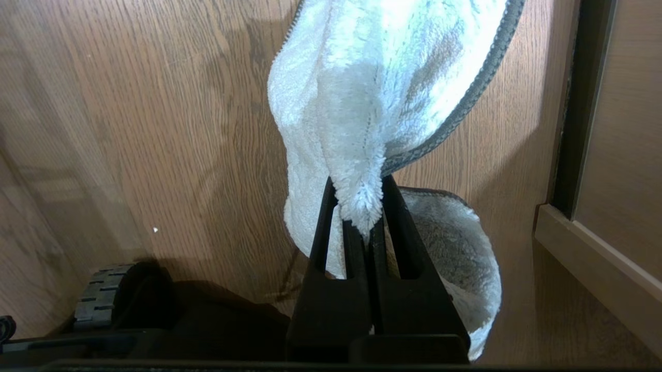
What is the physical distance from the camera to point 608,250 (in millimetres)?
426

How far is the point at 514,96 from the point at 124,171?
0.561 m

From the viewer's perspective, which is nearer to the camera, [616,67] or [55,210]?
[616,67]

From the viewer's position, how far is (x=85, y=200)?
0.495 m

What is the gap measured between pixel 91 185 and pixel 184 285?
21.2 cm

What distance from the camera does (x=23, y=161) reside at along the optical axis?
1.541ft

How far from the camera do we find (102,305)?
425 mm

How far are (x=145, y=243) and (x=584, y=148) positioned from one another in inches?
26.13

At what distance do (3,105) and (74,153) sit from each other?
98 mm

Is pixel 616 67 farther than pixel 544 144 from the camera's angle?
No

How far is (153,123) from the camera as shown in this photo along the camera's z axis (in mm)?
447

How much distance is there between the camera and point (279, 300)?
0.574 metres

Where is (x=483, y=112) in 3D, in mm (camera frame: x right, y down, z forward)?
(210, -106, 462)

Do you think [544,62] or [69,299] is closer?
[544,62]

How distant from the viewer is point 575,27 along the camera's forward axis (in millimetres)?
426

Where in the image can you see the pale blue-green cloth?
[383, 77]

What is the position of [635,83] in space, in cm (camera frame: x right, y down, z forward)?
(34.6, -11.9, 37.5)

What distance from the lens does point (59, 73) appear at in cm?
41.9
